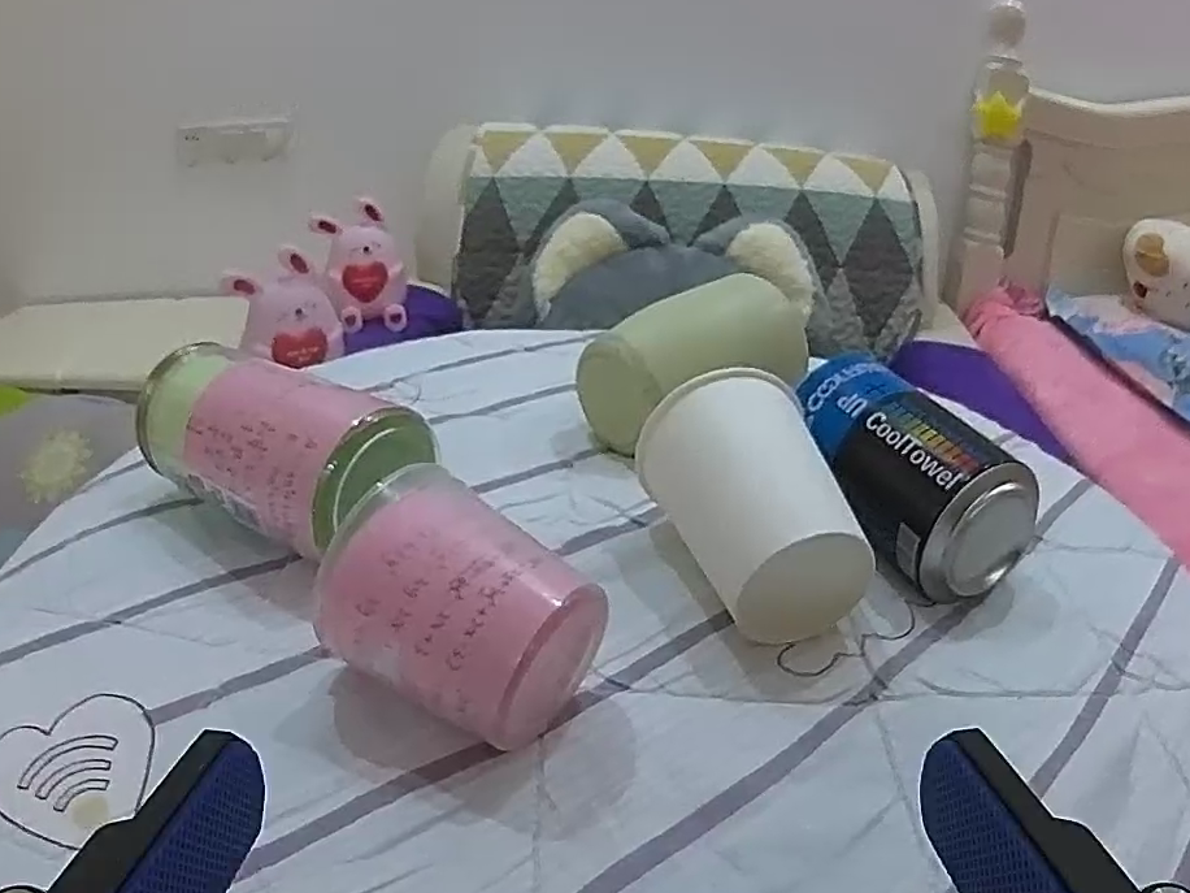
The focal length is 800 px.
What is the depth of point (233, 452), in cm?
28.1
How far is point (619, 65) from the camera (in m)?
1.115
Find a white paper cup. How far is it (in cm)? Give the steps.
Pixel: (730, 464)
Endpoints: (689, 381), (814, 633)
Apparent size = sqrt((814 - 689)**2 + (633 - 381)**2) = 281 px
Actual size ~ 10.4 cm
Distance from the camera = focal length * actual size / apparent size = 800 * 10.4 / 281 = 29.6 cm
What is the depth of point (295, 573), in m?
0.295
